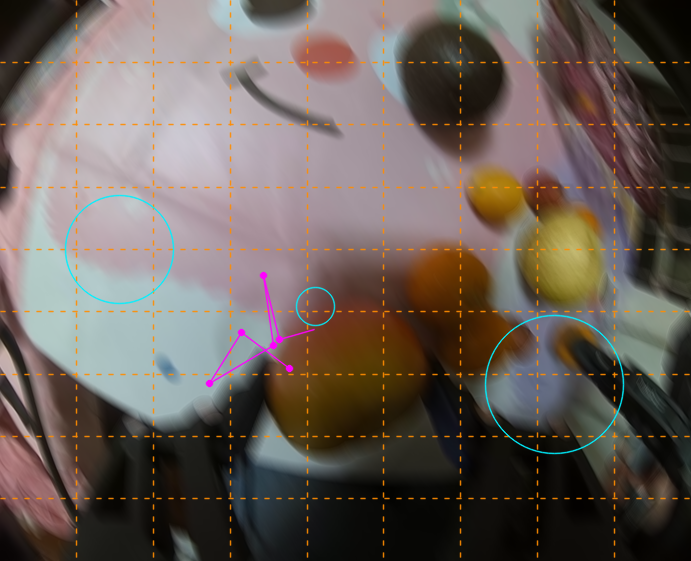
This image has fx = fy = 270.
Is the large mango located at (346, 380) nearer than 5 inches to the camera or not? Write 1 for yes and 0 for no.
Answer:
1
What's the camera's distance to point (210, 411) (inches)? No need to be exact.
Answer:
3 inches
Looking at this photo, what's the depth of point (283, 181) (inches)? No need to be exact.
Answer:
5 inches
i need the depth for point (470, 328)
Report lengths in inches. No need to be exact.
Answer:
5 inches
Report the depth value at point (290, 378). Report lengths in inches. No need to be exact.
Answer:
3 inches
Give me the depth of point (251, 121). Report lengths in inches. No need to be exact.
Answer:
4 inches
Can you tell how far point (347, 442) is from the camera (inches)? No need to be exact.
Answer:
3 inches
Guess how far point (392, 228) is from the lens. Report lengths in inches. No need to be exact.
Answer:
5 inches
